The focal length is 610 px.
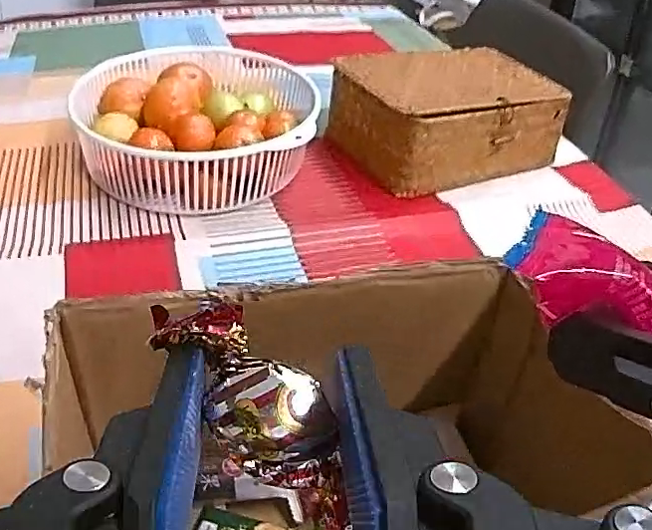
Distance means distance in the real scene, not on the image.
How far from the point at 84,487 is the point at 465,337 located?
11.04 inches

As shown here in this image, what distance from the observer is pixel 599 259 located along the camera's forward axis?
0.14m

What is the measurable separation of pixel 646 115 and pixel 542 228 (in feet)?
5.81

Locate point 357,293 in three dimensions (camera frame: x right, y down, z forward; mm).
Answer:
(15, 13, 288)

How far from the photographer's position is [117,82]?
0.63m

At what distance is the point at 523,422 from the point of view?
0.32 m

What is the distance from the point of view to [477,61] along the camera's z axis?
71.0 cm

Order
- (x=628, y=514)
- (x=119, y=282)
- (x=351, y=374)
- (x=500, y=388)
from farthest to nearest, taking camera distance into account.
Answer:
1. (x=119, y=282)
2. (x=500, y=388)
3. (x=351, y=374)
4. (x=628, y=514)

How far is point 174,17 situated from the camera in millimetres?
1007

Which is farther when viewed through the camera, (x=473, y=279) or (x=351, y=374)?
(x=473, y=279)

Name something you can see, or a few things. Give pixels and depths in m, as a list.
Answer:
- shiny red-and-gold foil-wrapped candy (276, 407): 0.116 m
- closed wicker box (440, 119): 0.570 m
- pink snack packet (595, 277): 0.141 m
- open cardboard box (375, 318): 0.302 m

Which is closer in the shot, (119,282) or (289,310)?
(289,310)

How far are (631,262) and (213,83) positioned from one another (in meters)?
0.64

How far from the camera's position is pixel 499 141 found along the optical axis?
0.63m

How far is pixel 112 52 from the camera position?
85.7 cm

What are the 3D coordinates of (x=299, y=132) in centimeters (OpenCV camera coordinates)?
(-2.4, -11.9, 54.4)

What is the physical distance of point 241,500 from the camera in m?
0.34

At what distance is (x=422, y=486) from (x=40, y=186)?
0.57 m
